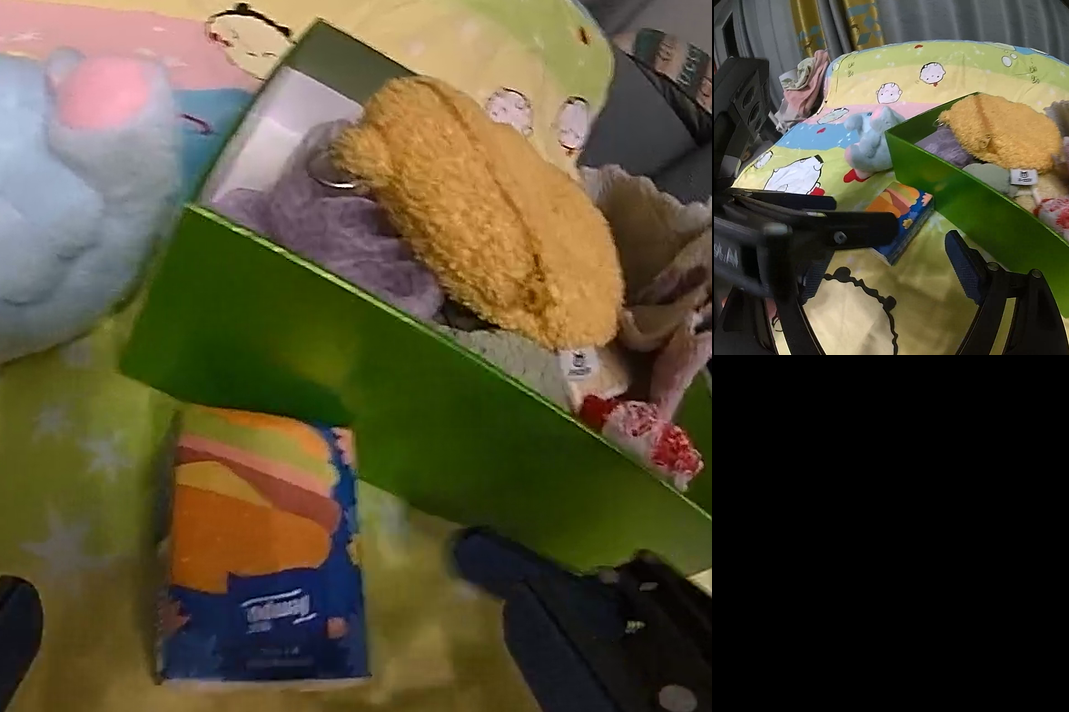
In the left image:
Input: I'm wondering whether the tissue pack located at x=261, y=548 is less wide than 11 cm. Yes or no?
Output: yes
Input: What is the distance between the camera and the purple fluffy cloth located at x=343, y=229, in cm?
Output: 15.6
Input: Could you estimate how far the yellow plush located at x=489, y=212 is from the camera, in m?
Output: 0.144
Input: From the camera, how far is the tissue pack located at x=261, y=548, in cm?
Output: 12.8
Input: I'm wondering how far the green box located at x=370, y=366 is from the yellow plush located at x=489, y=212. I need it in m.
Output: 0.059
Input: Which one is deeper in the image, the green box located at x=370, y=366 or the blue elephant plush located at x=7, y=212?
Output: green box
